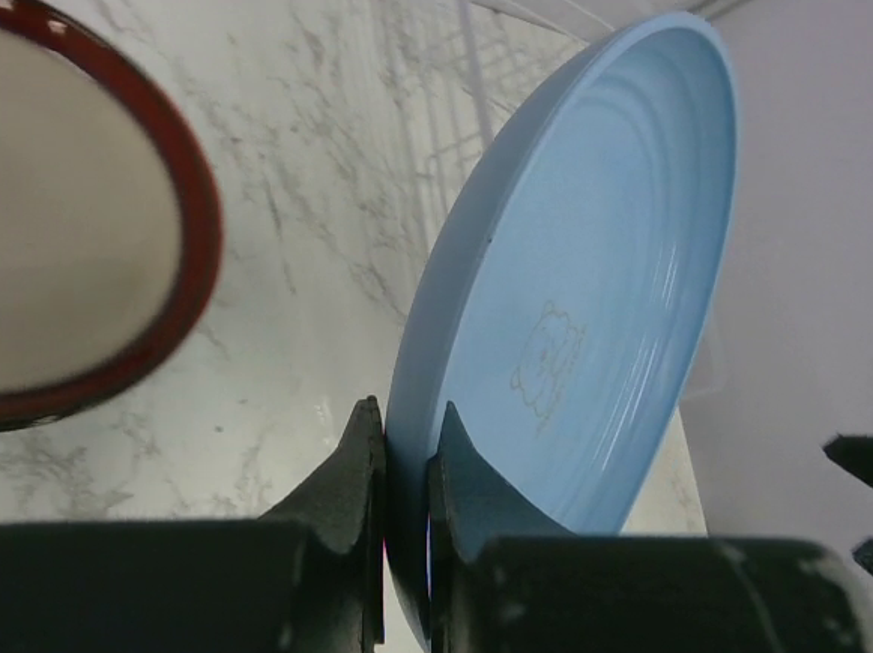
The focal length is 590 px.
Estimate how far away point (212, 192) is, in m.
0.338
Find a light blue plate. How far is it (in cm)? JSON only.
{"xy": [558, 312], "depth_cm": 19.4}
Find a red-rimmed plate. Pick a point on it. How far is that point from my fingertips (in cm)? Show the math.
Where the fingertips would meet: at (412, 414), depth ~ 14.9 cm
Red-rimmed plate: at (74, 207), depth ~ 29.2 cm
Forward = object depth - fingertip depth = 29.2 - 14.9 = 14.3 cm
Right of the fingertips ~ -17.1 cm
Down from the fingertips ~ -8.5 cm
Total distance = sqrt(forward**2 + right**2 + down**2) = sqrt(14.3**2 + (-17.1)**2 + (-8.5)**2) = 23.9 cm
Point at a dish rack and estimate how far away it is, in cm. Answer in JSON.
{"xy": [472, 42], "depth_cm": 56.1}
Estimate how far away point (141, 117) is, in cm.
31.5
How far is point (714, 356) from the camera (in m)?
0.777
